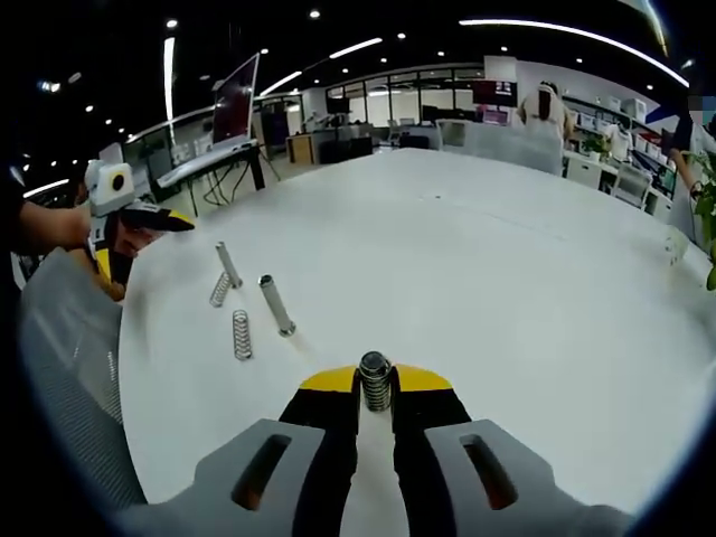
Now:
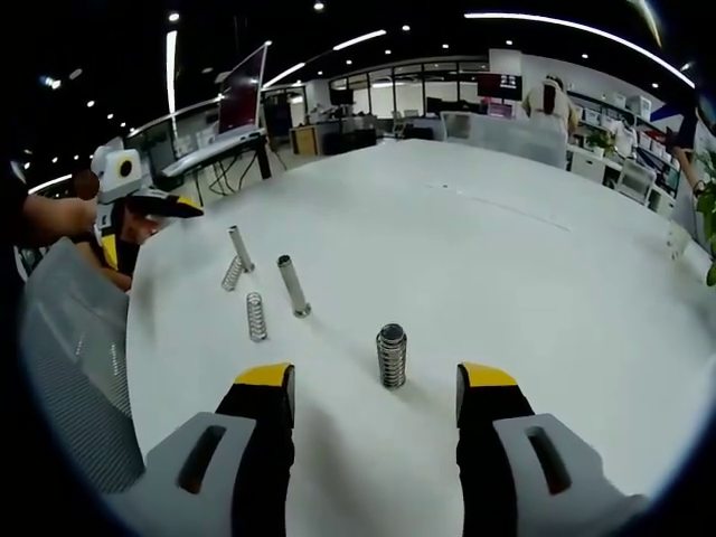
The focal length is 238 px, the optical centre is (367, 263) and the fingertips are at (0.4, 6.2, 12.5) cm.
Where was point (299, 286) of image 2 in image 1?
[282, 306]
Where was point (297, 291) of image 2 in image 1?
[280, 311]
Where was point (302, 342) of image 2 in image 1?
[286, 362]
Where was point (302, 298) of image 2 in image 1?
[285, 317]
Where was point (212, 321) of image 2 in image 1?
[200, 337]
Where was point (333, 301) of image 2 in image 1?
[318, 320]
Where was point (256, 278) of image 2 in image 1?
[244, 294]
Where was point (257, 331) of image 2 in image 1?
[242, 350]
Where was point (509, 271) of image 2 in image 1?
[501, 286]
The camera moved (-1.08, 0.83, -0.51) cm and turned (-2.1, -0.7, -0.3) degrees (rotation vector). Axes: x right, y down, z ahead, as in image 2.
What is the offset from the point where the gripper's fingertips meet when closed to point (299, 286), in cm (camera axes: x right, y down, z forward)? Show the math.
Same point in image 1: (282, 306)
Lens distortion: too large to triangulate
Depth by eye ≈ 19.0 cm
Right of the camera ≈ -5.6 cm
Down from the camera ≈ 1.9 cm
From the fingertips = (right, down, depth) - fingertips = (-5.6, 1.9, 19.0) - (0.4, 6.2, 12.5) = (-6.0, -4.3, 6.5) cm
Would closing now pinch that exact spot? no
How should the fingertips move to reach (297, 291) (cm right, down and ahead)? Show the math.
Same point in image 1: (280, 311)
Lens distortion: too large to triangulate
Depth by eye ≈ 18.9 cm
Right of the camera ≈ -5.8 cm
Down from the camera ≈ 2.3 cm
From the fingertips = (right, down, depth) - fingertips = (-5.8, 2.3, 18.9) - (0.4, 6.2, 12.5) = (-6.2, -3.9, 6.4) cm
Would closing now pinch that exact spot? no
